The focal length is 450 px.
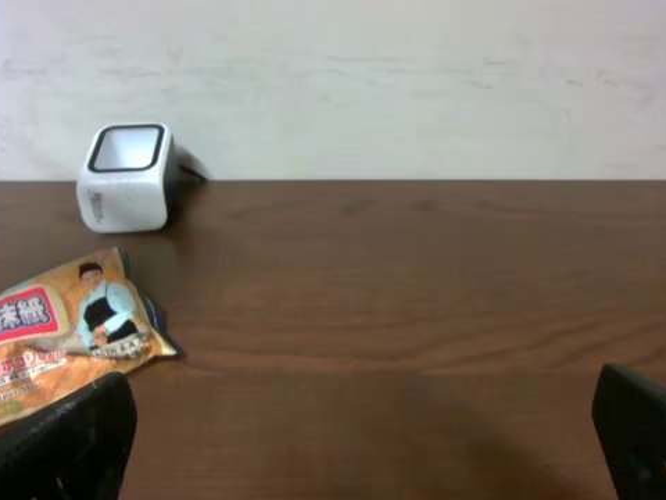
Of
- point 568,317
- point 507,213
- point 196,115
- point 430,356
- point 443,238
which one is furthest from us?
point 196,115

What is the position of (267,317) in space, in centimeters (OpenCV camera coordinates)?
(-5.3, 5.5, 36.9)

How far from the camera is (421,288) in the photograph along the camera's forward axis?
0.393 metres

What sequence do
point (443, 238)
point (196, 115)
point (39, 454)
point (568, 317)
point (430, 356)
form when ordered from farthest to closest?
point (196, 115) → point (443, 238) → point (568, 317) → point (430, 356) → point (39, 454)

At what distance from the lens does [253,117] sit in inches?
22.54

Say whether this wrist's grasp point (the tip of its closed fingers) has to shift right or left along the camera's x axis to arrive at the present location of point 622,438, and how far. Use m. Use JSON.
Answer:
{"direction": "right", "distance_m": 0.050}

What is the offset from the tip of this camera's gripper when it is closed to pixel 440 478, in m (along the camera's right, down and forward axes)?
(0.054, 0.091, 0.149)

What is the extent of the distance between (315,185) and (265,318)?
26.3 centimetres

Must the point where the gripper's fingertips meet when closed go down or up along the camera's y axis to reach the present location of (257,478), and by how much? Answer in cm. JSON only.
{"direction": "down", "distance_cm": 9.2}

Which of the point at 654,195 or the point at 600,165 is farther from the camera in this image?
the point at 600,165

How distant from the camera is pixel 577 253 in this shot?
1.412 ft

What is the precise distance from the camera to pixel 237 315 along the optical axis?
0.371m

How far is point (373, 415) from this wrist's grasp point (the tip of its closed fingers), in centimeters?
20.0

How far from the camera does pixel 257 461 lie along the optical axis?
258 mm

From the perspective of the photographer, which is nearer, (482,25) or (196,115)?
(482,25)

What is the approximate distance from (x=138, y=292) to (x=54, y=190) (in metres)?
0.354

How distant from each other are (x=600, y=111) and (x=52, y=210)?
684 millimetres

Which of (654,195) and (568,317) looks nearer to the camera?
(568,317)

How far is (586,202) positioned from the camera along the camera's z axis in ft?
1.721

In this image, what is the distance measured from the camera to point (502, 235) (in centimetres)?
46.4

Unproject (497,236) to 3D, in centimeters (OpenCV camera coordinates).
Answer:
(17.3, -1.4, 46.4)

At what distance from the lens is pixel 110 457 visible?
0.086 metres

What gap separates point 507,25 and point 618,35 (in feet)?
0.437

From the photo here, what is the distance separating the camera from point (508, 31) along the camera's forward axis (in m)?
0.508

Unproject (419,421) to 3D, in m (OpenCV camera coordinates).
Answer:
(0.054, 0.106, 0.276)

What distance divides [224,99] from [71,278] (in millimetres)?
313

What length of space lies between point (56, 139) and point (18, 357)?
41.0cm
